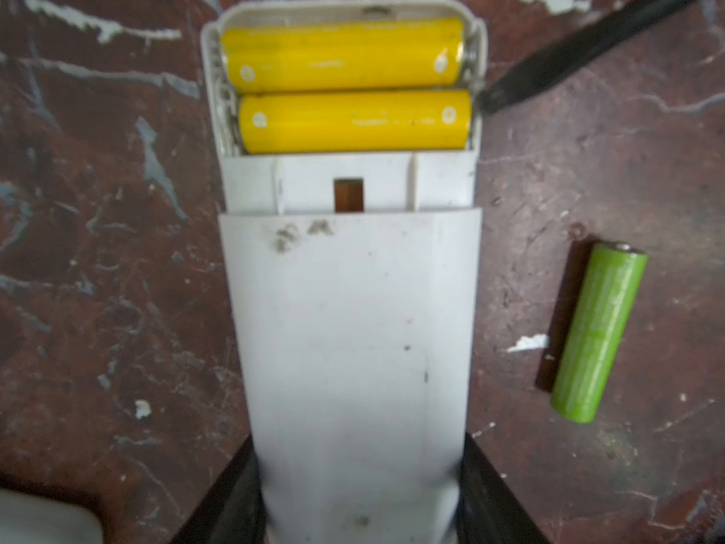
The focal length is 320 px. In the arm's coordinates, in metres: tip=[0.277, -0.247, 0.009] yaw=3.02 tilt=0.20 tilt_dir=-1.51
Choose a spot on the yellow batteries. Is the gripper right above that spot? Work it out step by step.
Yellow batteries: at (356, 123)
Spot straight below the gripper: (362, 453)
Gap right in the picture ≈ -0.001 m
Gap up in the picture ≈ 0.082 m
Picture right, in the arm's axes = (cos(yaw), sin(yaw)) = (cos(3.02), sin(3.02)) = (-0.993, 0.121)
Picture up, in the arm's axes = (-sin(yaw), cos(yaw)) = (-0.121, -0.993)
Move = gap right × picture right + gap up × picture up = -0.001 × (-0.993, 0.121) + 0.082 × (-0.121, -0.993) = (-0.009, -0.082) m
Goal = tip + move = (0.277, -0.247) + (-0.009, -0.082) = (0.268, -0.329) m
Distance to move = √((-0.009)² + (-0.082)²) = 0.082 m
Lined up (within 0.02 m)? 0.082 ≥ 0.02, so no
